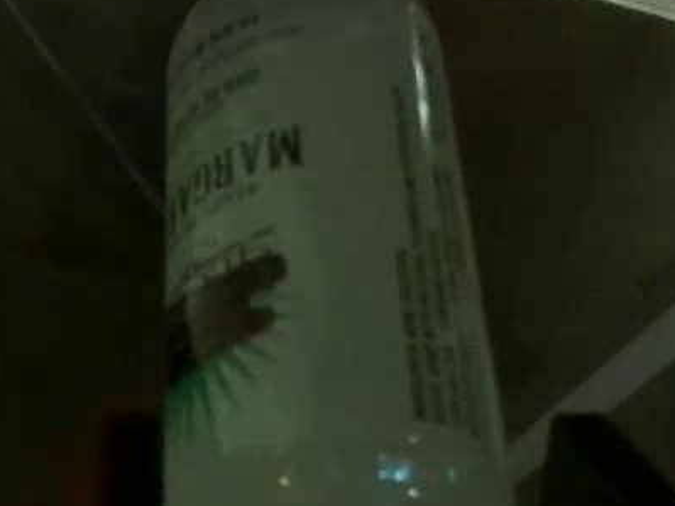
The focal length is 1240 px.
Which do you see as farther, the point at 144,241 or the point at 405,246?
the point at 144,241

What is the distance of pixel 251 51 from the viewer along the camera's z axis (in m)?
0.206

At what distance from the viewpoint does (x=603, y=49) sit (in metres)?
0.256

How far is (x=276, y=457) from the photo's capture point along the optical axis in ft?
0.531

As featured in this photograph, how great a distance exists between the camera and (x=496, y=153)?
27.8 cm

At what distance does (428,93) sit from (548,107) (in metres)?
0.064

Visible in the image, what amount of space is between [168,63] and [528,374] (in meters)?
0.148

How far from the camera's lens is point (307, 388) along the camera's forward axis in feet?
0.545

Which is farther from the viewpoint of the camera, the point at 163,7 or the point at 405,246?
the point at 163,7

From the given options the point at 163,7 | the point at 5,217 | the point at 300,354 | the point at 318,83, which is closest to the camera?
the point at 300,354

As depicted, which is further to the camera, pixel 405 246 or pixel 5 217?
pixel 5 217

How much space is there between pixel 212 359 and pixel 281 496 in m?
0.023

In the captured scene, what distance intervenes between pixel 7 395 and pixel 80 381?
0.022m

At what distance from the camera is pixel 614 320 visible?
327mm

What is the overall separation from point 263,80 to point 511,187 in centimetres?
9.9

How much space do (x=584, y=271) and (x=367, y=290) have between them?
14.6cm

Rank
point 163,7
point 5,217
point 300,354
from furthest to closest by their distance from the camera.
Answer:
point 5,217, point 163,7, point 300,354

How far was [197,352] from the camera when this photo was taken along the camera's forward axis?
17.3cm

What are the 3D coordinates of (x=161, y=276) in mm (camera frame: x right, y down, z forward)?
(-43, 6, 301)

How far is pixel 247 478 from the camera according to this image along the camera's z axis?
161mm

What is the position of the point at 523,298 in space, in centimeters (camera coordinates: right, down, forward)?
(4.5, 1.2, 31.8)

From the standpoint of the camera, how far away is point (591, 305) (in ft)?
1.056

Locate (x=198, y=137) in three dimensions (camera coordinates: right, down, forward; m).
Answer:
(-0.023, -0.018, 0.200)
